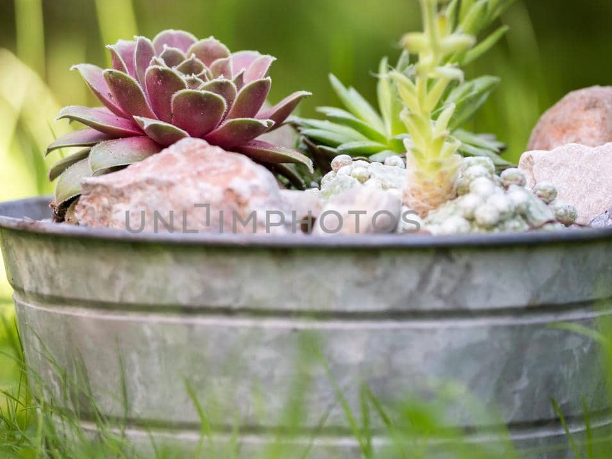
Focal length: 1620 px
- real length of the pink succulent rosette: 4.1 in.
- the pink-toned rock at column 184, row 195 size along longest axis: 2.9 in.
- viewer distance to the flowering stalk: 23.5 in.
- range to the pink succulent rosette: 24.8 in.
